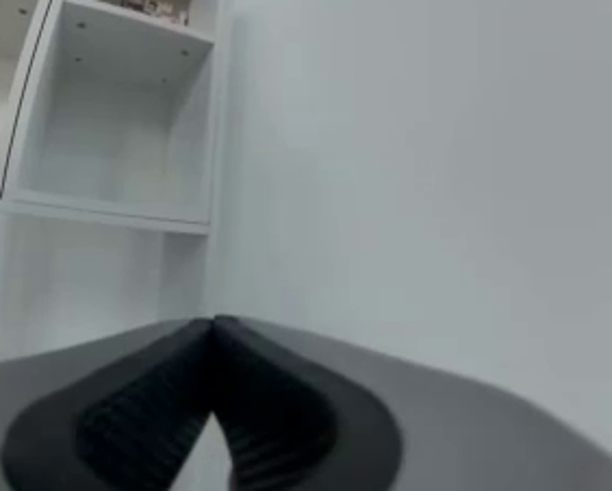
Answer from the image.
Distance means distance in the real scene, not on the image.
**Question:** The spot at pixel (x=506, y=59) from the spot at pixel (x=391, y=109), distance?
**Answer:** 26.8 centimeters.

**Question:** When you look at this picture and think about how far things are from the camera, which would you say is nearer, the spot at pixel (x=11, y=194) or the spot at pixel (x=391, y=109)?
**Answer:** The spot at pixel (x=11, y=194).

**Question:** Which lies at the greater depth: the spot at pixel (x=506, y=59) or the spot at pixel (x=3, y=150)?
**Answer:** The spot at pixel (x=506, y=59).

